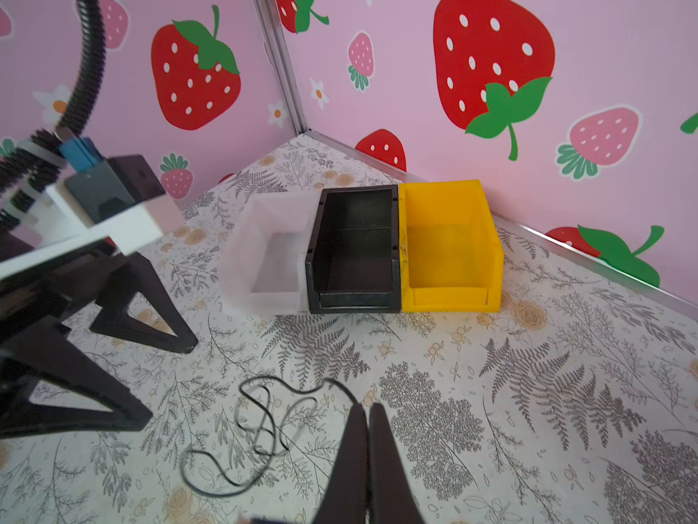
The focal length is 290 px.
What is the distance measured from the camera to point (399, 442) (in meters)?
0.312

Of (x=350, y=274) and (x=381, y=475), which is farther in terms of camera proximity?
(x=350, y=274)

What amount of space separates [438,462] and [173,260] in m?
0.513

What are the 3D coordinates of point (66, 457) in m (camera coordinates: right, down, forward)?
(-0.328, 0.213, 0.369)

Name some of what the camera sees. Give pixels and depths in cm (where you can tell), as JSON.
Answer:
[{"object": "black bin", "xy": [352, 302], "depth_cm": 38.3}, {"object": "yellow bin", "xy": [448, 299], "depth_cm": 36.1}, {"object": "clear bin", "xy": [266, 304]}]

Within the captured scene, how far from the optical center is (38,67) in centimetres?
47.2

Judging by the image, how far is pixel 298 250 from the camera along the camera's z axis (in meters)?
0.504

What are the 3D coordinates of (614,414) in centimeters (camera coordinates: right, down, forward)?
(27.6, 14.7, 28.9)

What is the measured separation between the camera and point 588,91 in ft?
1.041

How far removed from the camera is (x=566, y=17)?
0.973 feet

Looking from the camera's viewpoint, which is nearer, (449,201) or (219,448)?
(219,448)

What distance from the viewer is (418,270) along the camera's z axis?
43.6cm

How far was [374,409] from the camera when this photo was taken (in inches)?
3.54

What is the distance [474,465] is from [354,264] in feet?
0.920

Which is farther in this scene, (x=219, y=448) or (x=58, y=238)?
(x=219, y=448)

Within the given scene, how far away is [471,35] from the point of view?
37.8cm

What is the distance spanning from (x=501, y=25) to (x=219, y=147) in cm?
60.7

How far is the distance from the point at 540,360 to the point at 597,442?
8.3 centimetres
